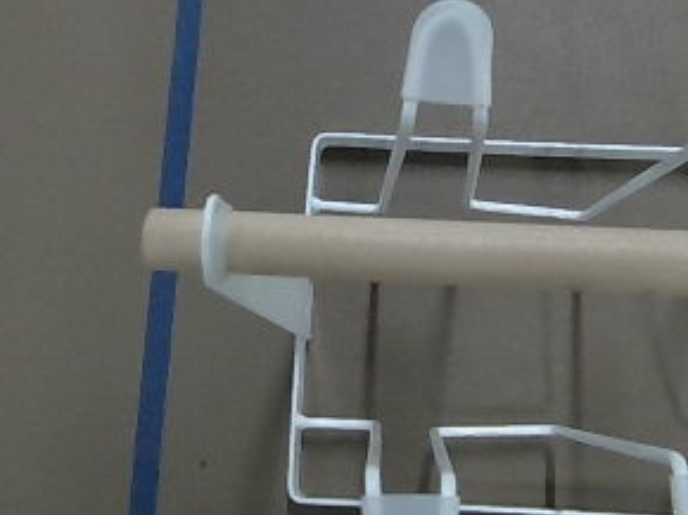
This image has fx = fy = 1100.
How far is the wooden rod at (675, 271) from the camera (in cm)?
22.3
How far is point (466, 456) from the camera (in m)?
0.384
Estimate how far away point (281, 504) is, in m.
0.388
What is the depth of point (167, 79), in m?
0.422
